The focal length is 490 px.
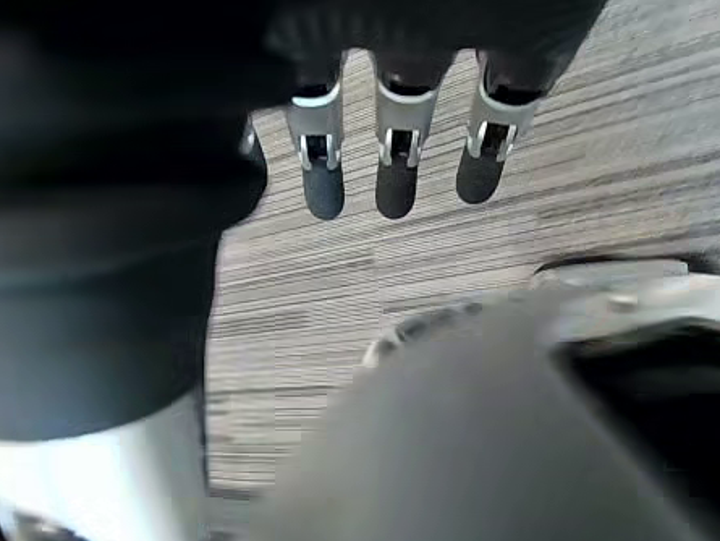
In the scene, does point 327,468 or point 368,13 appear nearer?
point 368,13

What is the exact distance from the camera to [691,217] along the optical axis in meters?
0.545

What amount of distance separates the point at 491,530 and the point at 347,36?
0.087 m

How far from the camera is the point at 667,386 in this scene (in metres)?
0.110

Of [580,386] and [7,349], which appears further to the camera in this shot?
[580,386]

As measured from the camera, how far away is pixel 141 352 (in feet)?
0.212

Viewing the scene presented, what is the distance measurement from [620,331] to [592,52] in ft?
1.933

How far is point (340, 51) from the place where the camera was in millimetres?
72

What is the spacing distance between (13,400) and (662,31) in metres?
0.697

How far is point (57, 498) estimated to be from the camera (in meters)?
0.069

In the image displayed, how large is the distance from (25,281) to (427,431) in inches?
3.41

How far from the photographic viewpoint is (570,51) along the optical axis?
0.087 metres

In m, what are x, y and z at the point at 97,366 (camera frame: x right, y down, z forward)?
(-0.034, 0.013, 0.063)

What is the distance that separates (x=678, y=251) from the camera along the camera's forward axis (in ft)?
1.799

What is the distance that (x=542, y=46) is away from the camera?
7.9 cm

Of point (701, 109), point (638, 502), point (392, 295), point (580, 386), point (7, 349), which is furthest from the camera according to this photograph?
point (392, 295)

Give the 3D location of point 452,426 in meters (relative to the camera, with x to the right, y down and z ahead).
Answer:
(0.022, 0.037, 0.111)

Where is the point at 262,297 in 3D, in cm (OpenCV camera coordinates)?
(-17.0, 4.8, 86.0)

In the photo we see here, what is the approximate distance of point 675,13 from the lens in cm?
57.0

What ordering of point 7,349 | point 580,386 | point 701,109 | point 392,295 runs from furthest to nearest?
1. point 392,295
2. point 701,109
3. point 580,386
4. point 7,349

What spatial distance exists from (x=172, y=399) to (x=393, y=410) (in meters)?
0.064

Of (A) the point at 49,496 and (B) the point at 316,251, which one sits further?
(B) the point at 316,251
